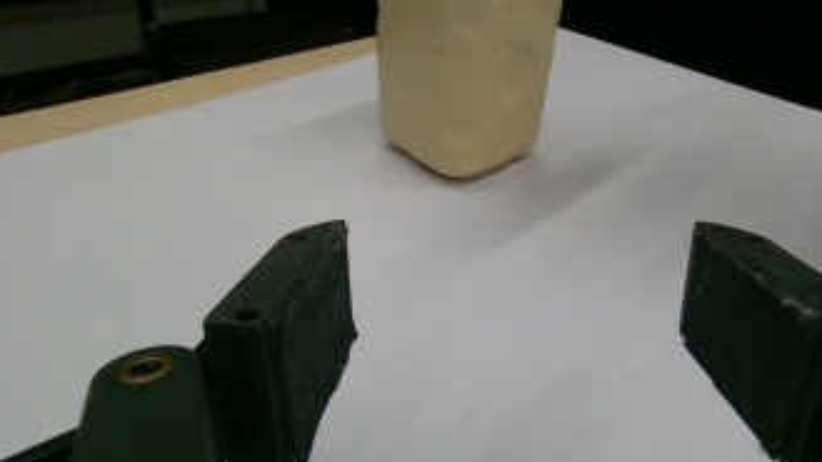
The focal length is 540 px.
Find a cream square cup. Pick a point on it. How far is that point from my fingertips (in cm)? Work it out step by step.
Where the fingertips would meet: pixel (530, 269), depth ≈ 11.2 cm
Cream square cup: pixel (468, 11), depth ≈ 25.4 cm
Forward = object depth - fingertip depth = 25.4 - 11.2 = 14.2 cm
Right of the fingertips ≈ -1.6 cm
Down from the fingertips ≈ -11.9 cm
Total distance = √(forward² + right² + down²) = √(14.2² + (-1.6)² + (-11.9)²) = 18.6 cm
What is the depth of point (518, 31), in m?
0.277
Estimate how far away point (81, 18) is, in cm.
131.4
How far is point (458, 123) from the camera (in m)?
0.292
